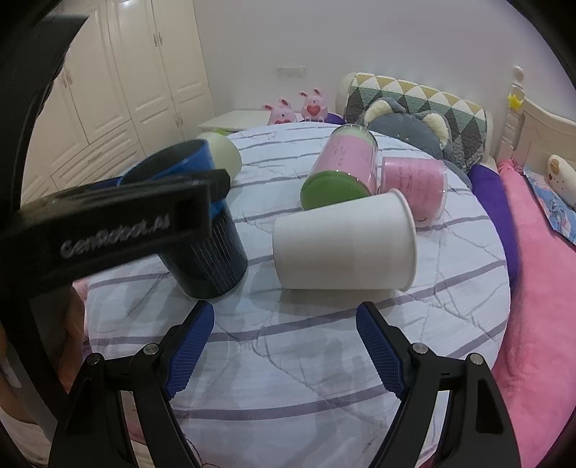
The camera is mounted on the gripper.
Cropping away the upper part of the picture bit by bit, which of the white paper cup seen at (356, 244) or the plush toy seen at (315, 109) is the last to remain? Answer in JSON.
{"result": "the white paper cup"}
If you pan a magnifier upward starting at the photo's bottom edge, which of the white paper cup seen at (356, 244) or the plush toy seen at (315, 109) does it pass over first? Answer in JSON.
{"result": "the white paper cup"}
